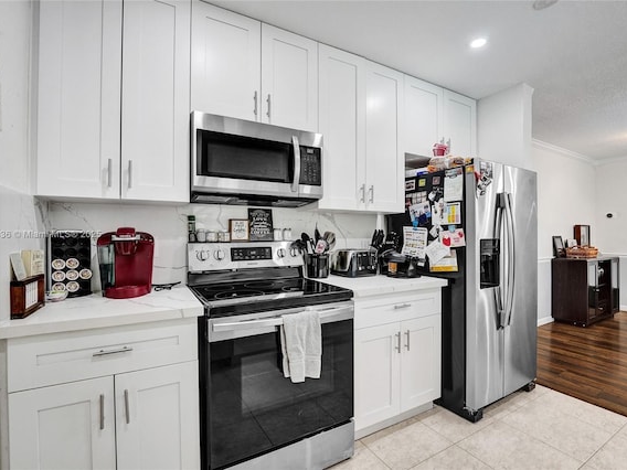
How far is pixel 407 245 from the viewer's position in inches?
97.7

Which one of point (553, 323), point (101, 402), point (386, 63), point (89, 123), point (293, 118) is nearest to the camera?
point (101, 402)

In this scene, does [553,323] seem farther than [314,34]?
Yes

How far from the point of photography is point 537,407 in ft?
7.48

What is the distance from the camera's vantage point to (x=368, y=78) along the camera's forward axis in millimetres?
2357

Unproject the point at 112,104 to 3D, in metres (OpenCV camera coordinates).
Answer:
(-0.97, -0.63, 1.55)

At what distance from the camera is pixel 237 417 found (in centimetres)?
142

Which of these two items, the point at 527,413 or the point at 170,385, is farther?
the point at 527,413

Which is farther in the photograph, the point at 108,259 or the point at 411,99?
the point at 411,99

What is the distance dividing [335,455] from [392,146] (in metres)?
2.06

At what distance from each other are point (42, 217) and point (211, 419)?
1.26 metres

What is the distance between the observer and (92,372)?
120 cm

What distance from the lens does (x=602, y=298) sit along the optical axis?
4.69 m

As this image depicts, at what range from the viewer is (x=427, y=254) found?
91.4 inches

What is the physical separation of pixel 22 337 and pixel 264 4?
1.92 m

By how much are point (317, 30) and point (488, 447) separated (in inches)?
106

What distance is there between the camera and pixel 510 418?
215 cm

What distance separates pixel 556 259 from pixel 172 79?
5168 mm

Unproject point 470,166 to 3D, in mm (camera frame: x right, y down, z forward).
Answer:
(1029, -453, 2111)

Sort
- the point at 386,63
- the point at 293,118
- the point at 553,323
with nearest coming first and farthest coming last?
the point at 293,118 < the point at 386,63 < the point at 553,323

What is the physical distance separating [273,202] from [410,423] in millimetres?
1695

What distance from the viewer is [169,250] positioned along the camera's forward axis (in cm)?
192

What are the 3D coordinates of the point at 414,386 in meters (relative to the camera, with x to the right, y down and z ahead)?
(0.65, 0.98, 2.09)
